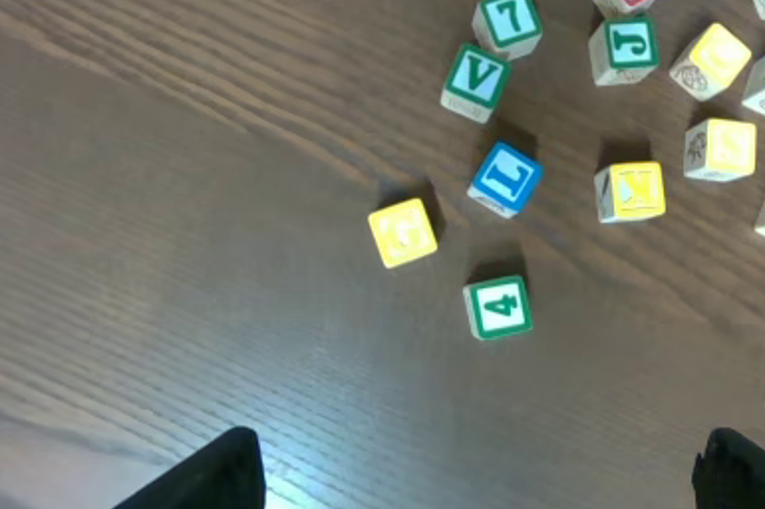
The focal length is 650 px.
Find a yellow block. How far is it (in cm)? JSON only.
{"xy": [720, 54], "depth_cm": 38.0}
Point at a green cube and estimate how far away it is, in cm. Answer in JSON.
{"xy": [499, 315], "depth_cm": 35.1}
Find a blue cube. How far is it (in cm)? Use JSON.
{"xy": [507, 177], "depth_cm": 35.8}
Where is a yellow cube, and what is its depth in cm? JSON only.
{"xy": [398, 223], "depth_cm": 34.9}
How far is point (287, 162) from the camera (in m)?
0.37
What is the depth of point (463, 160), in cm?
38.6
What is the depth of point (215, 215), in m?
0.37
